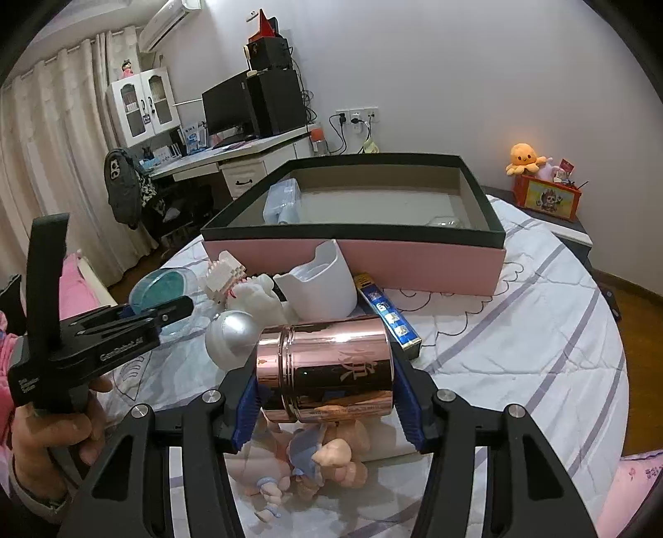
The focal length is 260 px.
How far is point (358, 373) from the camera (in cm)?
9.0
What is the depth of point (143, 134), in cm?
151.9
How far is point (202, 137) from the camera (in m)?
1.730
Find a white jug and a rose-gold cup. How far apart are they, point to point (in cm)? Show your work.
White jug: at (318, 288), depth ≈ 17.4 cm
Rose-gold cup: at (330, 371), depth ≈ 9.1 cm
Offset in the image plane ≈ 3.0 cm
Depth offset = 17.4 − 9.1 = 8.3 cm
Total distance = √(offset in the image plane² + depth offset²) = √(3.0² + 8.3²) = 8.8 cm
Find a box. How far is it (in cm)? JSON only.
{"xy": [376, 202], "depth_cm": 33.5}
